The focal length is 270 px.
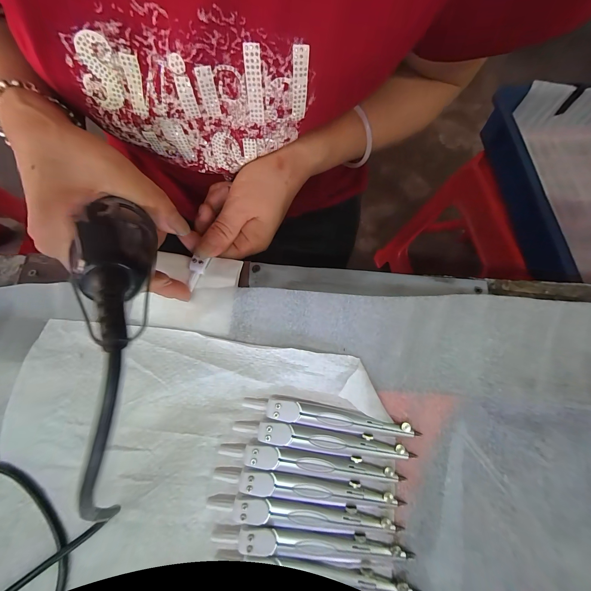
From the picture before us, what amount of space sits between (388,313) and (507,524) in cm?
16.4

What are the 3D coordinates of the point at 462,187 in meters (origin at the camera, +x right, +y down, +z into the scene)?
(0.336, -0.216, 0.543)

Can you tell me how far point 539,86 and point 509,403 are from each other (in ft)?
1.792

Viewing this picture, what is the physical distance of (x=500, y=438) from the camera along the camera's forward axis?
19.8 cm

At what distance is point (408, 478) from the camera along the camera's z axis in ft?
0.629

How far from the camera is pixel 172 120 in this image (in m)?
0.193

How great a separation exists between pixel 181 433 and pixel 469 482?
8.19 inches

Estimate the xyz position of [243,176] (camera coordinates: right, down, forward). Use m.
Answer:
(-0.042, -0.097, 0.220)

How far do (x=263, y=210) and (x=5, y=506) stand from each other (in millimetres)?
281

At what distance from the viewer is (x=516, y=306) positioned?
0.205 m

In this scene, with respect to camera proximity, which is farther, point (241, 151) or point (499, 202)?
point (499, 202)

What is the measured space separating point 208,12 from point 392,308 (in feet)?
0.644

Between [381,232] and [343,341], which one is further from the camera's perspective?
[381,232]

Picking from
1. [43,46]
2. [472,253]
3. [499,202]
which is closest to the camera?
[43,46]

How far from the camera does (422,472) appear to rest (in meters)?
0.193

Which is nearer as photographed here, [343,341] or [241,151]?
[343,341]

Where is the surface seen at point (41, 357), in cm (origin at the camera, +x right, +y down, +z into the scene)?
(-19.7, 4.8, 21.1)

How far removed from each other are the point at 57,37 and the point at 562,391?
421mm

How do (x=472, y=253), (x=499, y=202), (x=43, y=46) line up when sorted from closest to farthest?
(x=43, y=46) → (x=499, y=202) → (x=472, y=253)

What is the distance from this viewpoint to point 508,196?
455 millimetres

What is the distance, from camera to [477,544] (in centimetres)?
18.2

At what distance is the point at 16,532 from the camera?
182mm

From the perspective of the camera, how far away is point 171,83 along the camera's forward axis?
0.172m
